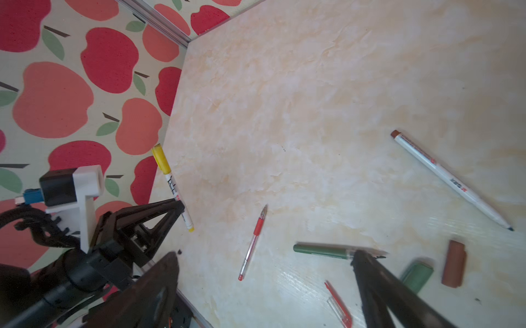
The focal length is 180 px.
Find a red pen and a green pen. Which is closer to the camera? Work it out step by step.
Red pen: at (263, 212), depth ~ 34.0 cm
Green pen: at (337, 252), depth ~ 24.8 cm
Compare the depths: 24.8 < 34.0
Closer to the camera: green pen
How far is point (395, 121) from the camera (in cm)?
24.5
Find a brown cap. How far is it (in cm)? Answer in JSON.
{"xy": [455, 260], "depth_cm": 18.3}
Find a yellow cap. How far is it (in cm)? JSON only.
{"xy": [157, 152], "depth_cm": 24.6}
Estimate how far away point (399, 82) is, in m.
0.25
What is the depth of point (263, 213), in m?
0.34
